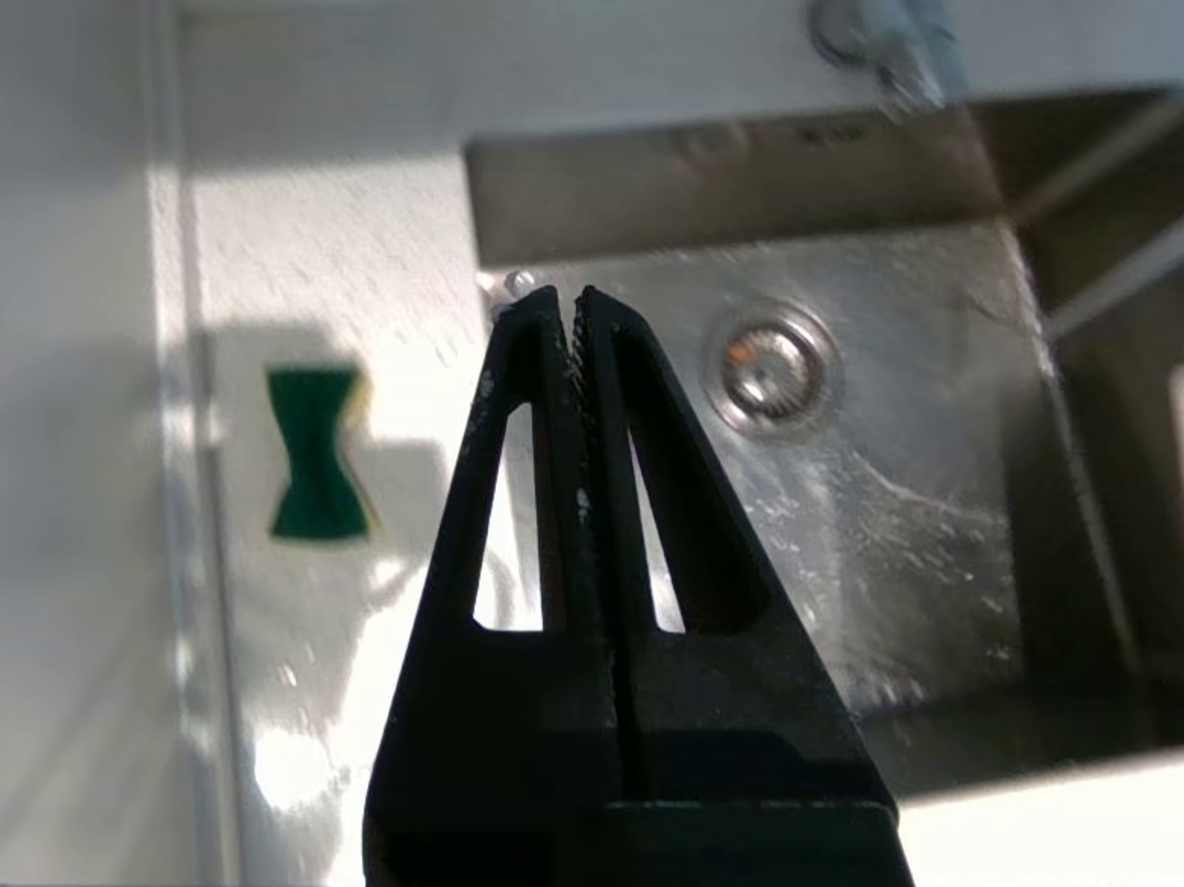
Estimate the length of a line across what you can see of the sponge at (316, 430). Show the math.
True span ≈ 9.3 cm
Opposite edges: (314, 366), (321, 542)
Span in the image = √((321 − 314)² + (542 − 366)²) = 176 px
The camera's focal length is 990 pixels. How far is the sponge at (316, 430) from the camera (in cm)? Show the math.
Distance = focal length × true span / span in the image = 990 × 9.3 / 176 = 52.3 cm
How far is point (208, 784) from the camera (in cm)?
44.9
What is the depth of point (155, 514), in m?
0.457
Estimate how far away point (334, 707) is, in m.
0.485
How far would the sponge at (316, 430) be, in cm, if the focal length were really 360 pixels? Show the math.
Distance = focal length × true span / span in the image = 360 × 9.3 / 176 = 19.0 cm
